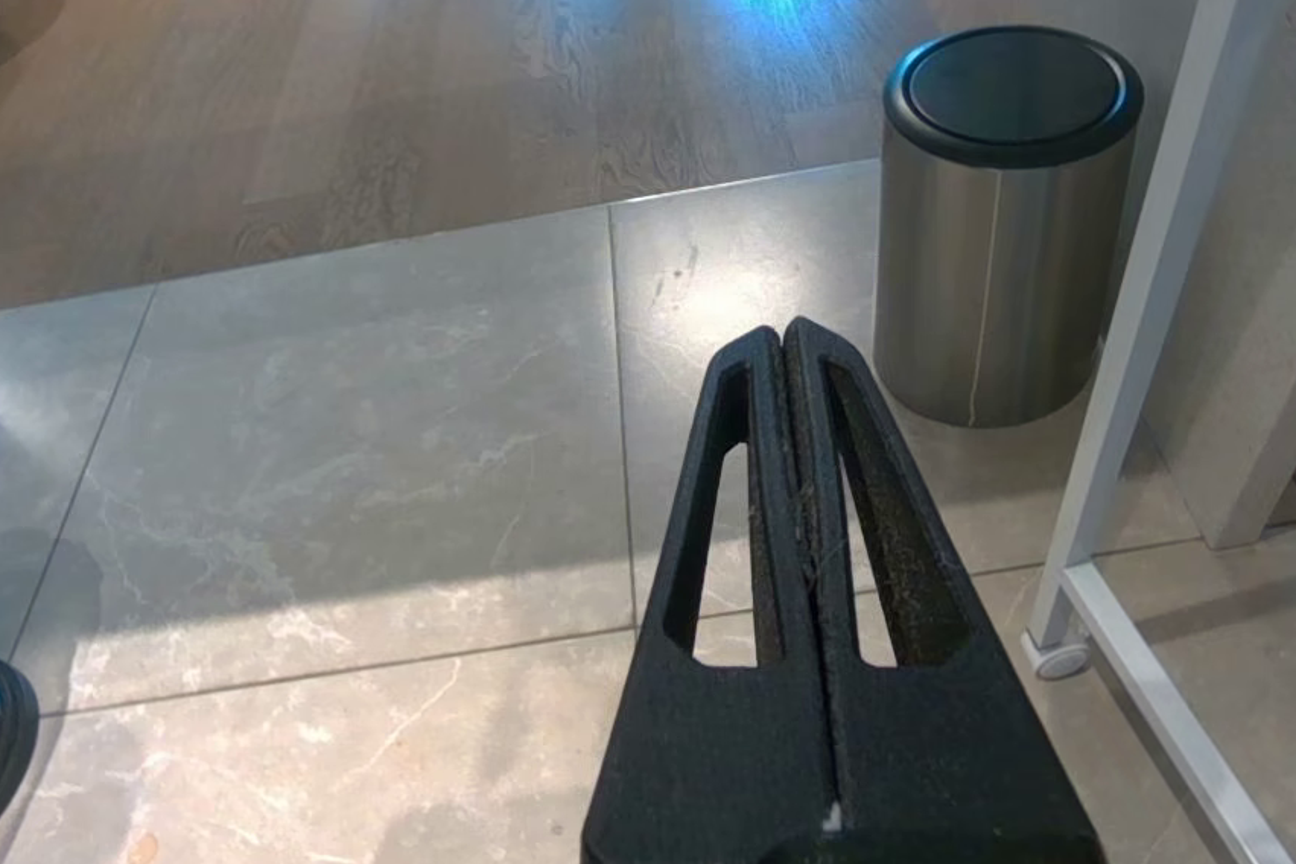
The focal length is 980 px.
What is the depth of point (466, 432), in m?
1.004
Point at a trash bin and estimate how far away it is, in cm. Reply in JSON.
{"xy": [1009, 98], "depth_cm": 78.5}
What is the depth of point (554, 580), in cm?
87.6
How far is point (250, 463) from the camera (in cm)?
101.5
